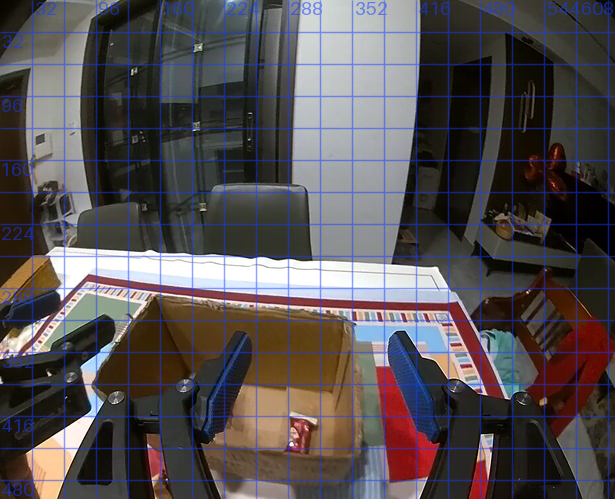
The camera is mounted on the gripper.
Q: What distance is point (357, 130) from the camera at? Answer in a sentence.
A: The distance from the camera to point (357, 130) comes out to 44.7 inches.
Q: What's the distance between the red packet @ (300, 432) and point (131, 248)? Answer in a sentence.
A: Between the red packet @ (300, 432) and point (131, 248), the distance is 32.1 inches.
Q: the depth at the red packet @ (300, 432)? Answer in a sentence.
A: Along the camera's viewing axis, the red packet @ (300, 432) is 9.3 inches out.
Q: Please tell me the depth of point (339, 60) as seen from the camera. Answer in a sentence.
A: The camera sees point (339, 60) at a depth of 38.3 inches.
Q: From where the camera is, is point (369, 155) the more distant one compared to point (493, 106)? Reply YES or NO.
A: NO
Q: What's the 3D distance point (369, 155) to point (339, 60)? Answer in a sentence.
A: The actual distance between point (369, 155) and point (339, 60) is close to 20.3 inches.
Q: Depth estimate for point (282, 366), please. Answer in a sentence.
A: Point (282, 366) appears at a camera distance of 11.5 inches.
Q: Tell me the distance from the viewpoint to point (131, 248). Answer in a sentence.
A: From where the picture was taken, point (131, 248) is about 29.1 inches away.
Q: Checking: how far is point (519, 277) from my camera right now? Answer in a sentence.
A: Point (519, 277) has a depth from the camera of 71.6 inches.
